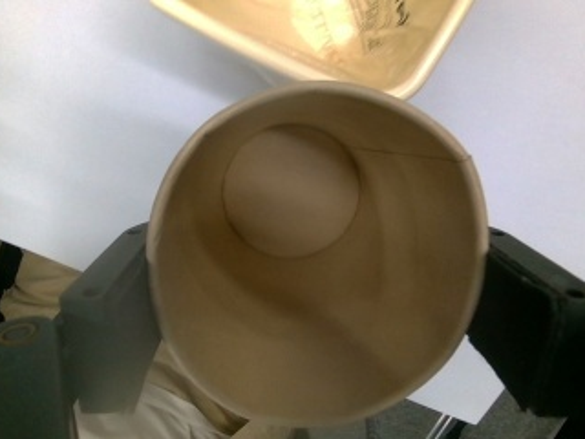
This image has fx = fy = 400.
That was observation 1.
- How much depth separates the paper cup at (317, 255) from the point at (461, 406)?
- 31 centimeters.
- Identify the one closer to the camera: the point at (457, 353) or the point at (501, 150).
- I'd say the point at (501, 150).
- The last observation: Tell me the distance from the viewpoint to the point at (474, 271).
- Around 8 centimeters.
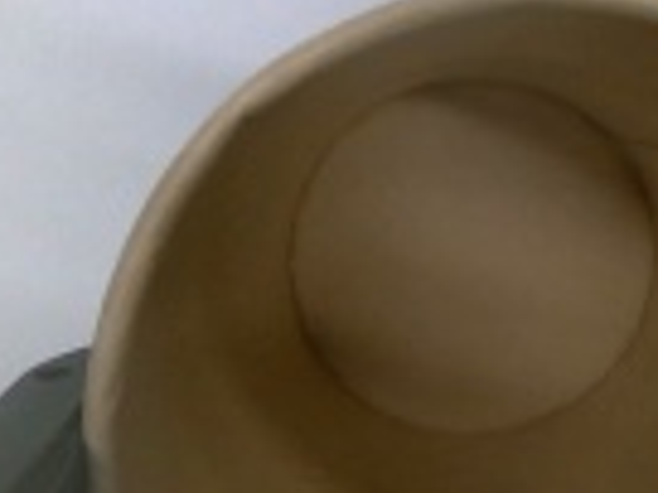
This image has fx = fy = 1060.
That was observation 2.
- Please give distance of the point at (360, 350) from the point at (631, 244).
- roughly 4 centimeters
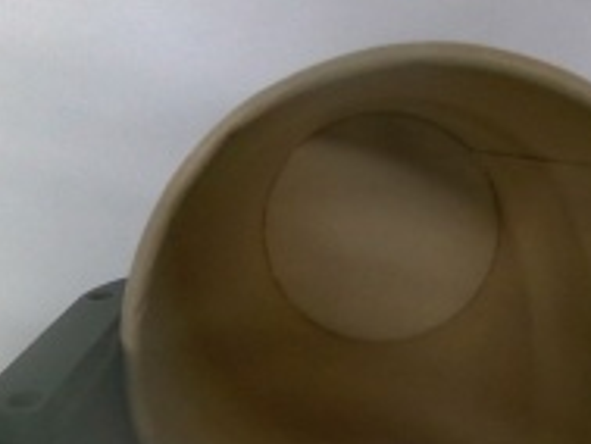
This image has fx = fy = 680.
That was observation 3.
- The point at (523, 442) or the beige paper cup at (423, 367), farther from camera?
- Farther: the beige paper cup at (423, 367)
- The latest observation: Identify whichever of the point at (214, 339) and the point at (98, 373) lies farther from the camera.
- My answer is the point at (214, 339).
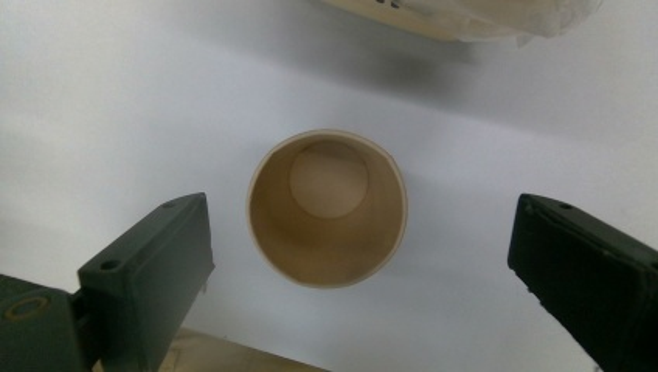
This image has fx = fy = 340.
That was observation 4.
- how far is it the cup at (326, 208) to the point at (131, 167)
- They're about 14 centimeters apart.
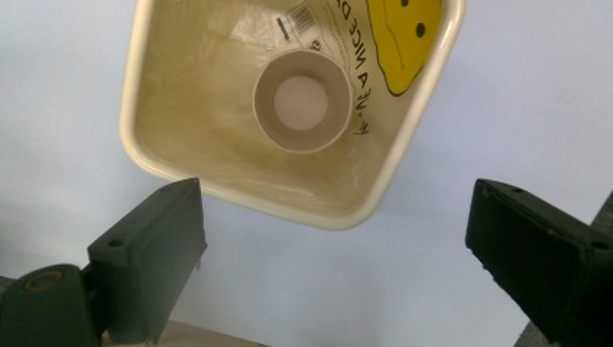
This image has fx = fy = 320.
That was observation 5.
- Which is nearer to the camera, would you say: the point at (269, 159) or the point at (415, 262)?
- The point at (269, 159) is nearer.
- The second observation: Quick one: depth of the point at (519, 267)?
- That's 15 centimeters.
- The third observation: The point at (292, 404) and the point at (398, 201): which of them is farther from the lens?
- The point at (398, 201) is more distant.
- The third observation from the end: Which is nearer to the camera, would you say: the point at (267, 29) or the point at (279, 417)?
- That would be the point at (279, 417).
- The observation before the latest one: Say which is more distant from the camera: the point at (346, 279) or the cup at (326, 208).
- The cup at (326, 208) is farther.
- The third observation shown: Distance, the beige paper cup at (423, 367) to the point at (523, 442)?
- Approximately 5 centimeters.
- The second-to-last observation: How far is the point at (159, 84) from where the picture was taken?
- The depth is 22 centimeters.
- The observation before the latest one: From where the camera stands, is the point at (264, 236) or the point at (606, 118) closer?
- The point at (264, 236) is nearer the lens.
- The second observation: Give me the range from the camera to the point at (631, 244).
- Somewhere near 14 centimeters.
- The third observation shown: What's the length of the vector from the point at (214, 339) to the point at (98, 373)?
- Somewhere around 3 centimeters.
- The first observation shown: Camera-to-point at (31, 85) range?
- 32 centimeters, roughly.
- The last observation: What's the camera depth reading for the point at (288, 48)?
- Looks like 29 centimeters.
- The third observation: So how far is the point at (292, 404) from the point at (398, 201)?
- Approximately 6 centimeters.
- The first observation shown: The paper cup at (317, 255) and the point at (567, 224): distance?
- I'd say 35 centimeters.
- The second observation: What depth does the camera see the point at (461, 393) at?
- Approximately 15 centimeters.
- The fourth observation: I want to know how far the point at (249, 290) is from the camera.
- That's 25 centimeters.
